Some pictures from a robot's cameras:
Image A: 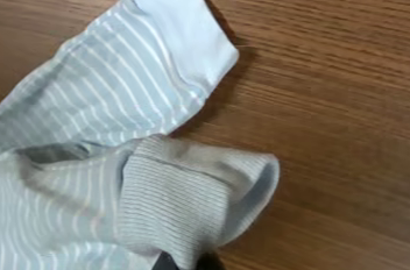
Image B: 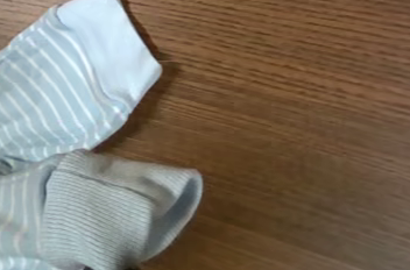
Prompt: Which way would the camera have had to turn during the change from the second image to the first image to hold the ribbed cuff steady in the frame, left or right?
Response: right

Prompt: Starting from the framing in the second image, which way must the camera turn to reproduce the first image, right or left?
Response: left

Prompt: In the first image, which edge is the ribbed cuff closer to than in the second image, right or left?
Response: right

